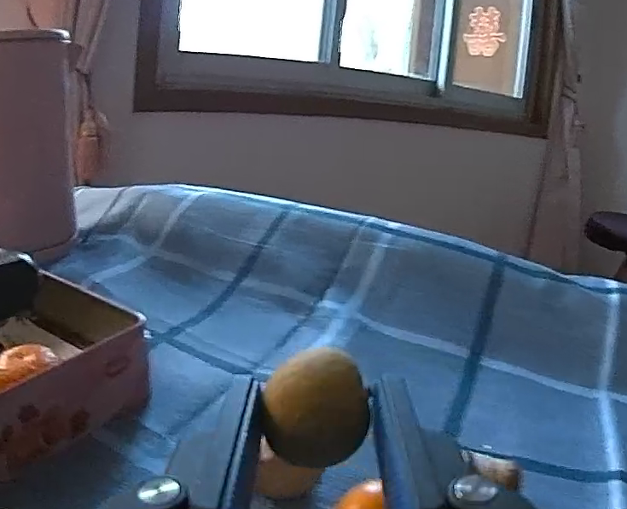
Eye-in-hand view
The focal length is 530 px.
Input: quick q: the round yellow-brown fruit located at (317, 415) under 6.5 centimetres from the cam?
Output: no
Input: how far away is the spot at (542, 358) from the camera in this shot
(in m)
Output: 0.36 metres
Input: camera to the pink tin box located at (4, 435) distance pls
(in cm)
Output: 20 centimetres
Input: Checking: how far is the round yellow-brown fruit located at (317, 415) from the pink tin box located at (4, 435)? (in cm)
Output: 18 centimetres
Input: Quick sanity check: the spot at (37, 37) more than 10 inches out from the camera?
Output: yes
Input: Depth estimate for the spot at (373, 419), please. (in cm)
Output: 11 centimetres
